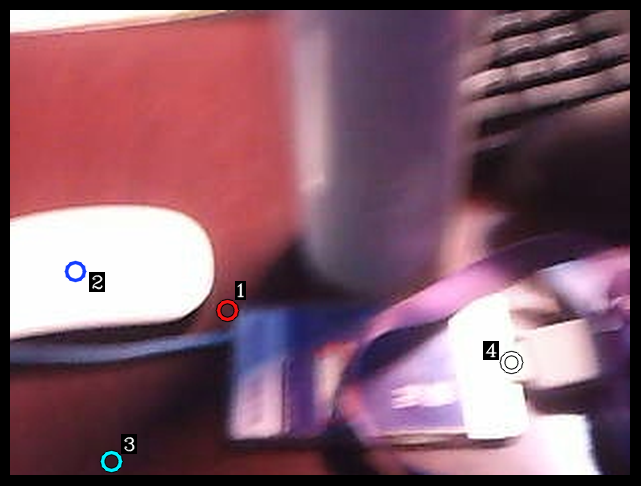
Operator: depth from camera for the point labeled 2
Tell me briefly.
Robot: Around 0.376 meters.
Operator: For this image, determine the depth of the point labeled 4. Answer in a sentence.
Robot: I'd say 0.347 meters.
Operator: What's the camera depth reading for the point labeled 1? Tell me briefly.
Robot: Roughly 0.376 meters from the viewpoint.
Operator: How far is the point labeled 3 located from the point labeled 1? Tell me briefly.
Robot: About 0.078 meters, straight-line.
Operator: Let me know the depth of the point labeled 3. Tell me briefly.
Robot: 0.330 meters, roughly.
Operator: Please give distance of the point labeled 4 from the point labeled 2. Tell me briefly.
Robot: 0.178 meters
